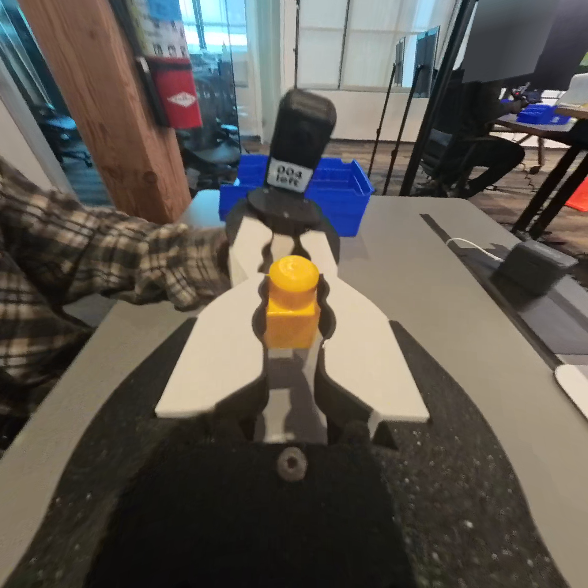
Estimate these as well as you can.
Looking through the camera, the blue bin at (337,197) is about 456 millimeters away.
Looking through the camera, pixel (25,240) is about 308 millimeters away.
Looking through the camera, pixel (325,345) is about 83 millimeters away.
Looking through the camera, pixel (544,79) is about 3027 millimeters away.
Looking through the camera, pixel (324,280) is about 118 millimeters away.
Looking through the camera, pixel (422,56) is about 1485 millimeters away.
